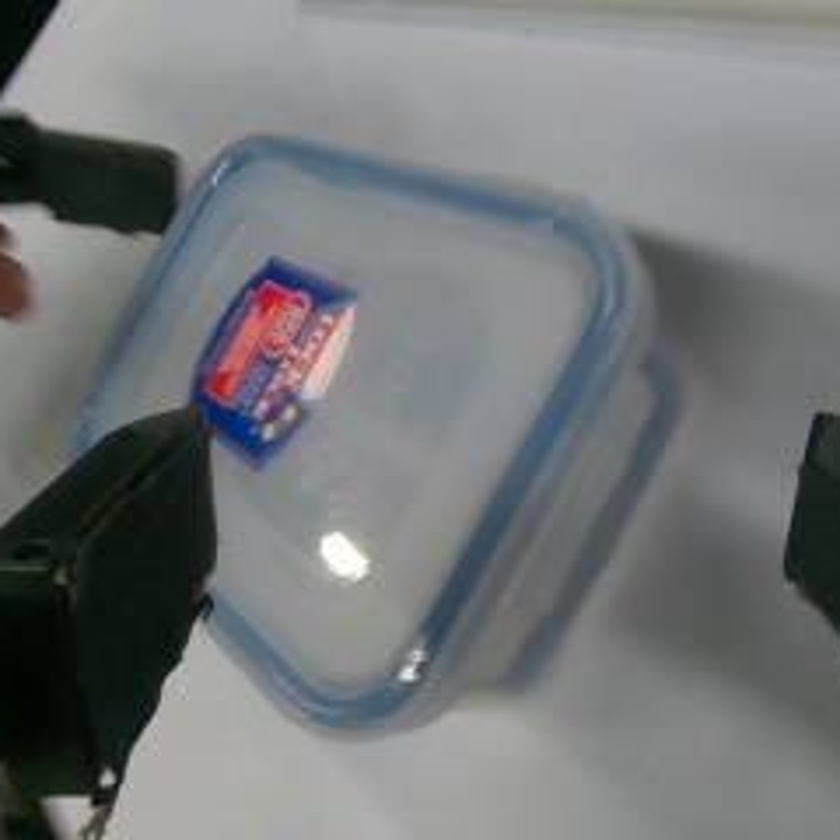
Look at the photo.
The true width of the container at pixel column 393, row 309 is 4.6in.
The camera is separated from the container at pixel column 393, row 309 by 5.1in.
